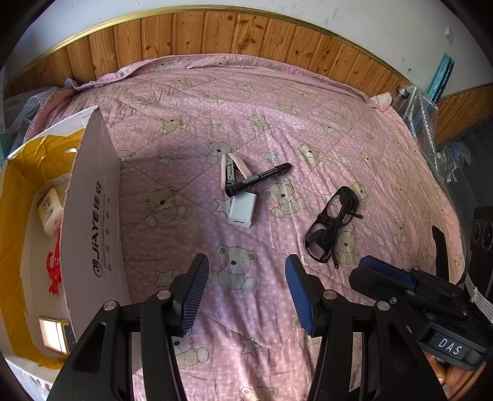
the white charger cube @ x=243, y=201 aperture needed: 30 mm
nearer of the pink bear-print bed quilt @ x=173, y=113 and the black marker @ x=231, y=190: The black marker
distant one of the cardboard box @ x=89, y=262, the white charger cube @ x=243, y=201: The white charger cube
